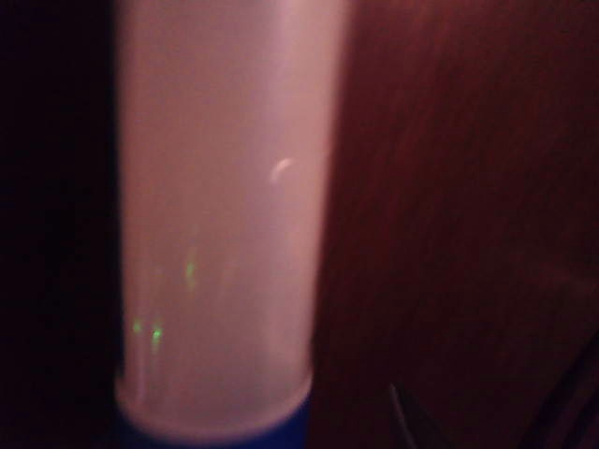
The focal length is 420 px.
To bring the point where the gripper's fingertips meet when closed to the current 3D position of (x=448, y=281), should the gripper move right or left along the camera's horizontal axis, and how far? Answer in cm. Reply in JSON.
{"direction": "right", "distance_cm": 5.3}

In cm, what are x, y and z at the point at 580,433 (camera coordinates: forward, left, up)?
(17.7, -11.5, -8.8)

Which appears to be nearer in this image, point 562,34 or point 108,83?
point 108,83

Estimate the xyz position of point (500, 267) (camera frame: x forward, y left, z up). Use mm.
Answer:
(138, -63, -14)

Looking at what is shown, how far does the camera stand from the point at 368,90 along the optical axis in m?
0.107

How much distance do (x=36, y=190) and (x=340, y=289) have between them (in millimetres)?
76

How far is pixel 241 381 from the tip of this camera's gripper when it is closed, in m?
0.015

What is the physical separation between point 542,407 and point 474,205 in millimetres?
94

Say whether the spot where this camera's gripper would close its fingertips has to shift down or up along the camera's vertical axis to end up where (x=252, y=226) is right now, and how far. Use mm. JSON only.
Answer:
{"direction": "up", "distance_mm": 36}

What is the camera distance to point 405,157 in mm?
115

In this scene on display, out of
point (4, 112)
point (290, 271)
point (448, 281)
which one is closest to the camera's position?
point (4, 112)

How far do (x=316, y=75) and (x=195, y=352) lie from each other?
0.234ft

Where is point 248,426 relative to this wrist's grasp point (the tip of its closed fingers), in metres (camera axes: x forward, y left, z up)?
(0.016, 0.006, -0.016)

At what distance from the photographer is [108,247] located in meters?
0.095

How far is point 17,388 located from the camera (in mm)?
95

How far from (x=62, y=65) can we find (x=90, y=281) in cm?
4.5

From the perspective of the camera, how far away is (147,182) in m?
0.092

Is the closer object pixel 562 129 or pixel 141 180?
pixel 141 180

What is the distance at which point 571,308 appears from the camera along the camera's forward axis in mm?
156

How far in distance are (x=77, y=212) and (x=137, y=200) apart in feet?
0.040

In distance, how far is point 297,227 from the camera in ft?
0.347

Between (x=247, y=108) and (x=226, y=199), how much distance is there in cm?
2.1

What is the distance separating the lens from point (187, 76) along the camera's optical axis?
88 mm

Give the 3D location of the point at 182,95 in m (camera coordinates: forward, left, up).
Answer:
(0.089, 0.025, 0.026)

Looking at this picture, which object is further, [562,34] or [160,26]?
[562,34]

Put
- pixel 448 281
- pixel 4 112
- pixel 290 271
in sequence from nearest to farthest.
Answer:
pixel 4 112 → pixel 290 271 → pixel 448 281

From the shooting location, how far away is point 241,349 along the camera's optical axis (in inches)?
4.17
